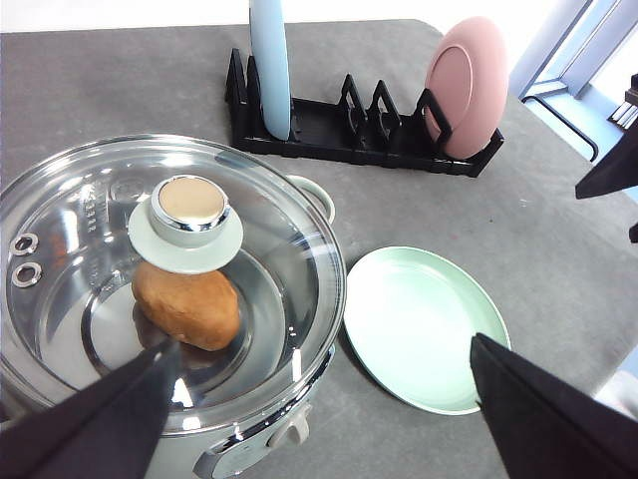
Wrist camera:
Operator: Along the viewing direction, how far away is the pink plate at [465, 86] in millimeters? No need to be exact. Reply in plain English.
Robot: 650 mm.
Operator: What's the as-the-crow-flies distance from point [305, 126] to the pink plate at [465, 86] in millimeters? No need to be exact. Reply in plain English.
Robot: Around 238 mm.
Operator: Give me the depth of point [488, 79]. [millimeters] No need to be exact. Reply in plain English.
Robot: The depth is 614 mm.
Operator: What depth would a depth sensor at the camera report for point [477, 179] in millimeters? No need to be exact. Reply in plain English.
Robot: Roughly 761 mm.
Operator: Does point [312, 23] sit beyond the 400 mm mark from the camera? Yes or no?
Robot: Yes
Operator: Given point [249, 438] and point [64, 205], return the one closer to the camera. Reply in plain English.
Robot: Closer: point [249, 438]
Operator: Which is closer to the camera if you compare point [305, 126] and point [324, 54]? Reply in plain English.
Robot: Point [305, 126] is the nearer one.
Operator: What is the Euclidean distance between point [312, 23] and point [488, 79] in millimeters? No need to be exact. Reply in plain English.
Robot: Looks like 467 mm.
